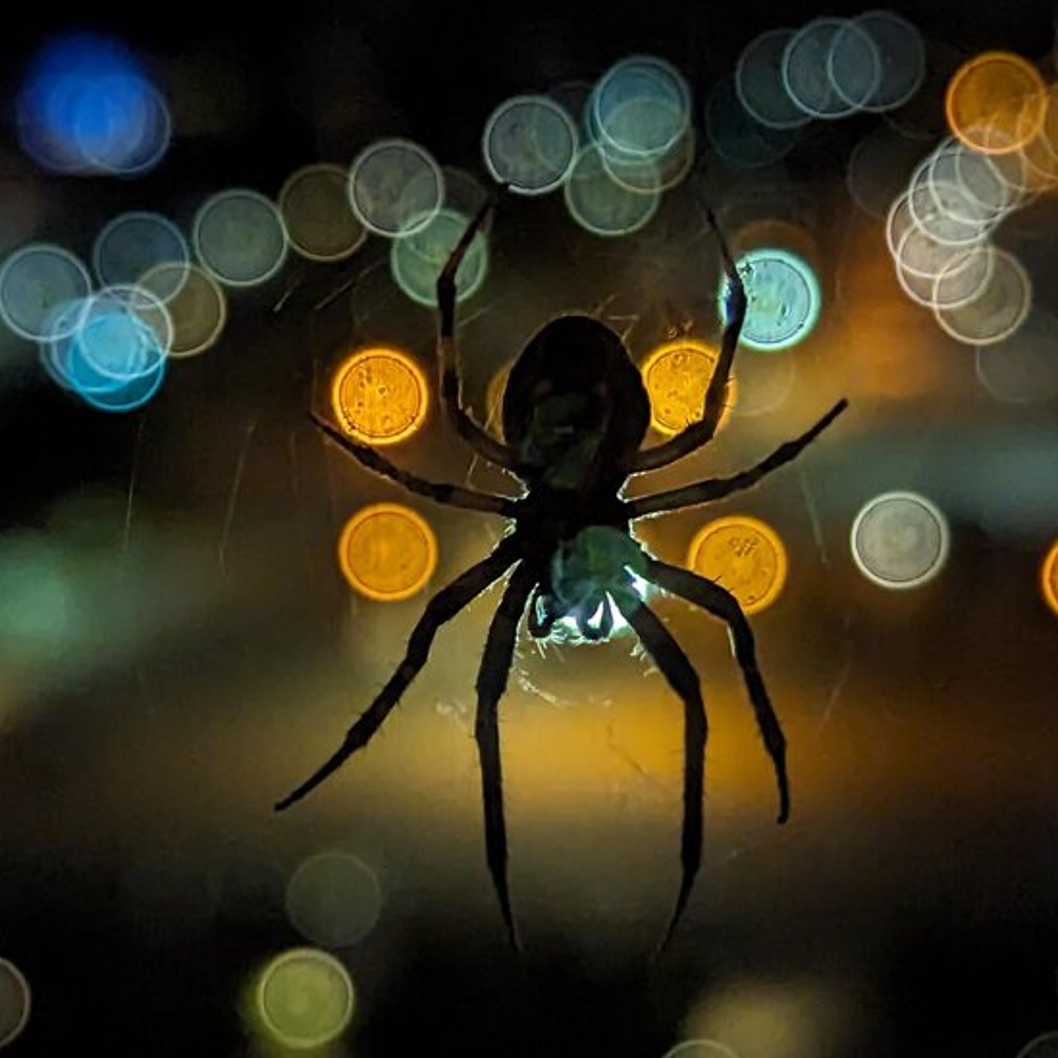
How long is the spider in inches?
It's 1.3 inches long.
How wide is the spider, for grasping purposes in inches?
Around 0.9 inches across.
